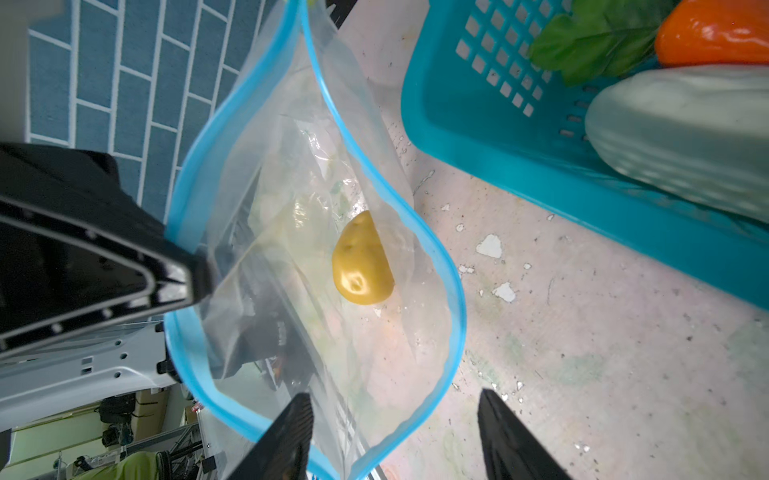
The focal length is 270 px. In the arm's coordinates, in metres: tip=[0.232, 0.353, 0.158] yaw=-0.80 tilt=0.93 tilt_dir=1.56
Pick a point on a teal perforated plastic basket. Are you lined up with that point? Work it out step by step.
Teal perforated plastic basket: pixel (492, 114)
Spot straight below the gripper: (524, 343)
Error right in the picture ≈ 0.009 m, after correcting for the viewing angle (in raw pixels, the point is left of the landing spot)
Error up in the picture ≈ 0.138 m
Picture right, in the arm's axes = (cos(yaw), sin(yaw)) = (cos(-0.80), sin(-0.80)) = (0.697, -0.717)
Picture up, in the arm's axes = (-sin(yaw), cos(yaw)) = (0.717, 0.697)
Move = error right * picture right + error up * picture up = 0.009 * (0.697, -0.717) + 0.138 * (0.717, 0.697) = (0.105, 0.090) m
Goal = tip + move = (0.232, 0.353) + (0.105, 0.090) = (0.337, 0.443) m
Distance to move = sqrt(0.105^2 + 0.090^2) = 0.138 m
Lined up (within 0.02 m)? 0.138 >= 0.02, so no
